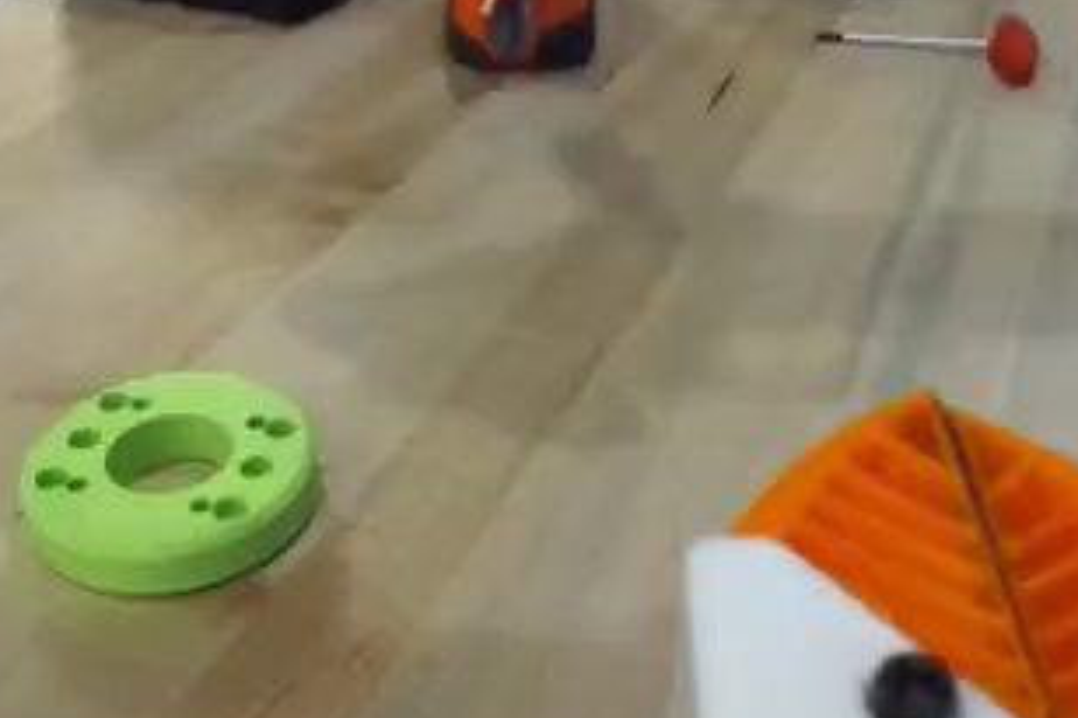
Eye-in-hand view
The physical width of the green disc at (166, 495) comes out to 9 centimetres.
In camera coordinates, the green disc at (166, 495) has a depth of 38 centimetres.
